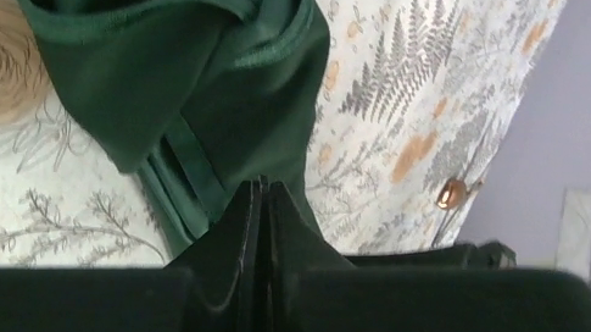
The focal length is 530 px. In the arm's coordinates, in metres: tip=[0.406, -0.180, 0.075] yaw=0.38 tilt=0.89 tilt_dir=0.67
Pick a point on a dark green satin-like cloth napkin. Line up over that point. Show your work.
Dark green satin-like cloth napkin: pixel (174, 16)
Spot straight below the gripper: (194, 141)
Error right in the image ≈ -0.007 m
Error up in the image ≈ 0.048 m
Image right, in the arm's axes = (cos(yaw), sin(yaw)) = (cos(0.38), sin(0.38)) = (0.929, 0.371)
Image up, in the arm's axes = (-sin(yaw), cos(yaw)) = (-0.371, 0.929)
Move = error right · image right + error up · image up = -0.007 · (0.929, 0.371) + 0.048 · (-0.371, 0.929) = (-0.024, 0.042) m
Target = tip + move = (0.406, -0.180) + (-0.024, 0.042) = (0.382, -0.138) m
Distance to move = √((-0.024)² + 0.042²) = 0.048 m
Lined up to begin with (within 0.02 m)? 0.048 ≥ 0.02, so no
